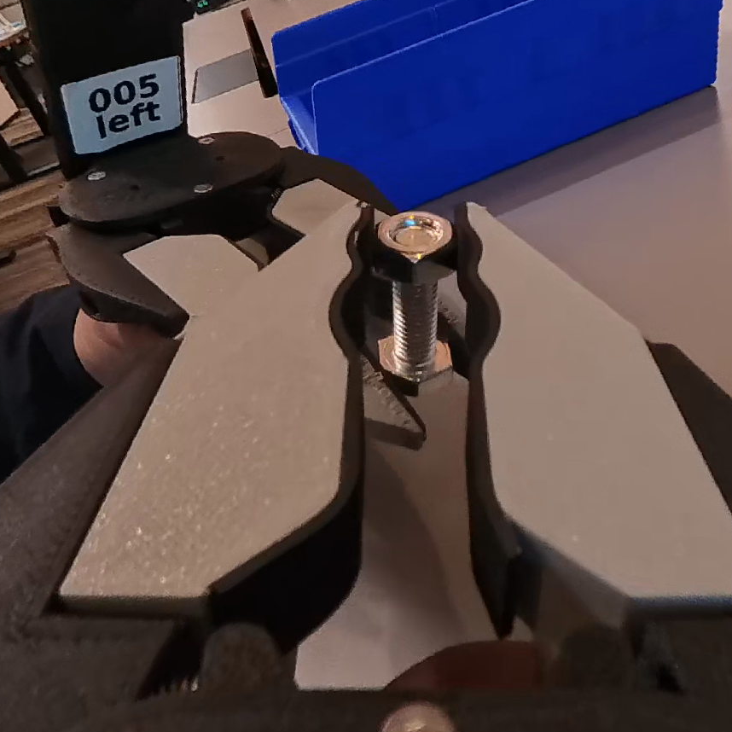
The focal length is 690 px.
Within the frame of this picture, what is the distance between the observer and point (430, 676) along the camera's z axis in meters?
0.206

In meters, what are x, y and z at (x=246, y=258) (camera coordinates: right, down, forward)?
(-0.032, -0.031, 0.189)

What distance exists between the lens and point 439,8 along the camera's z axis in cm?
55.1

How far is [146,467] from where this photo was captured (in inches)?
3.16

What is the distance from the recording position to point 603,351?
0.301 ft

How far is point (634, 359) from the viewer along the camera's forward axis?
3.54 inches

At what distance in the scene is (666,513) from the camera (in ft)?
0.236

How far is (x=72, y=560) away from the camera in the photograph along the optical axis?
72 millimetres

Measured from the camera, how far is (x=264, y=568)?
0.230ft

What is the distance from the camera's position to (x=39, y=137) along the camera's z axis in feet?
15.332
